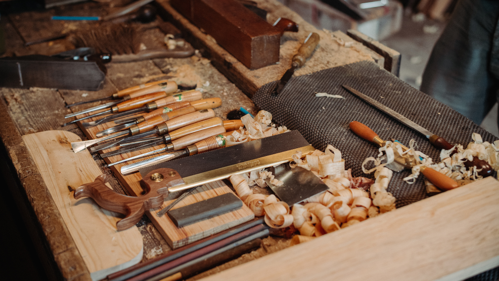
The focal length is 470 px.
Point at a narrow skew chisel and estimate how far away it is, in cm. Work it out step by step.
Pixel: (150, 127)
Edges: (71, 146), (213, 111)
Apparent span = sqrt((213 - 71)^2 + (146 - 111)^2) = 146 px
Actual span ≈ 25.9 cm
Distance from the camera = focal length * actual span / apparent span = 470 * 25.9 / 146 = 83.4 cm
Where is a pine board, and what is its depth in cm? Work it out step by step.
Pixel: (198, 195)
Edges: (78, 125), (225, 229)
Apparent span = sqrt((225 - 78)^2 + (229 - 125)^2) = 180 px
Actual span ≈ 25.9 cm
Distance from the camera = focal length * actual span / apparent span = 470 * 25.9 / 180 = 67.6 cm
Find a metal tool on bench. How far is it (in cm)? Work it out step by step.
Pixel: (194, 173)
Edges: (74, 196), (306, 141)
Apparent span = sqrt((306 - 74)^2 + (196 - 141)^2) = 238 px
Actual span ≈ 36.2 cm
Distance from the camera = focal length * actual span / apparent span = 470 * 36.2 / 238 = 71.5 cm
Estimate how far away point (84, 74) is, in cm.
95.8
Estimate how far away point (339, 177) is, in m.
0.748
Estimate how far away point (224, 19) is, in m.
1.016
